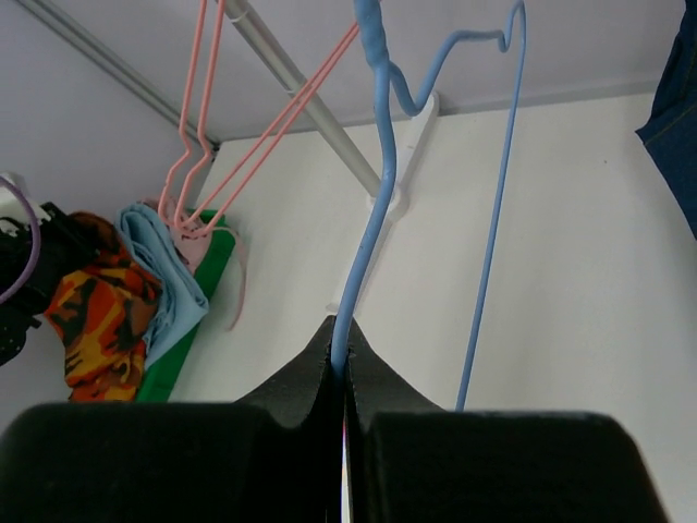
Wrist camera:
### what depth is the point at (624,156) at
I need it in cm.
47.4

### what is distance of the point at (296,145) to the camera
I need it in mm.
801

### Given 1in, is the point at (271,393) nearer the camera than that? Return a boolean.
false

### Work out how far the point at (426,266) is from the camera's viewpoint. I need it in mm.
551

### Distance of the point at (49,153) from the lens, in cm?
74.7

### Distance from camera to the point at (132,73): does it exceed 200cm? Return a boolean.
false

